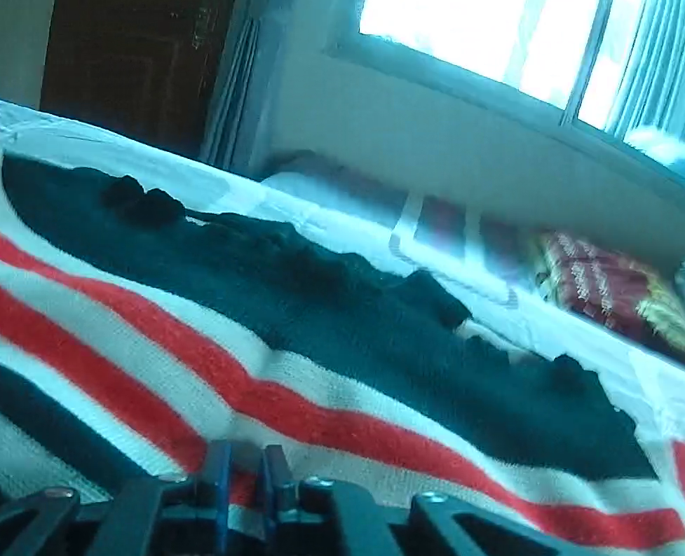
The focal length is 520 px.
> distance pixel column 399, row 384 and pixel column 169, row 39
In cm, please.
About 192.2 centimetres.
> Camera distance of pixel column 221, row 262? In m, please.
The camera is 0.273 metres from pixel column 221, row 262.
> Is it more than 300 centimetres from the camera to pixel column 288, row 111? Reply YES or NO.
NO
